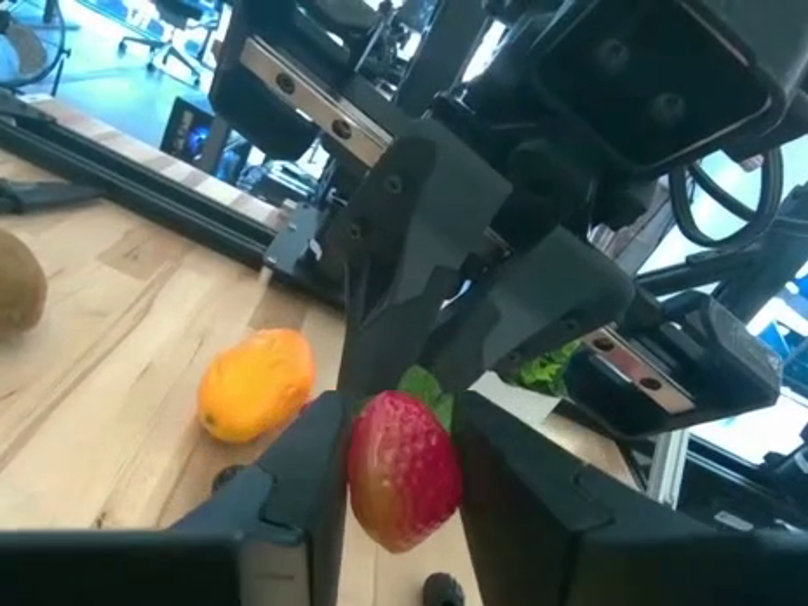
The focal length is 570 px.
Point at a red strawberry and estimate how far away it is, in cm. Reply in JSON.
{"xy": [404, 469], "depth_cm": 8.9}
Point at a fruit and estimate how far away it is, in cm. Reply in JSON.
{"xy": [256, 383], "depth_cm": 34.3}
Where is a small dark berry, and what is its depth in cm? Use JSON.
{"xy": [443, 592], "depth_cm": 30.5}
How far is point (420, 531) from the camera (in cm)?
8.9
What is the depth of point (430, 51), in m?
0.450
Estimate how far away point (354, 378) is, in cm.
12.9
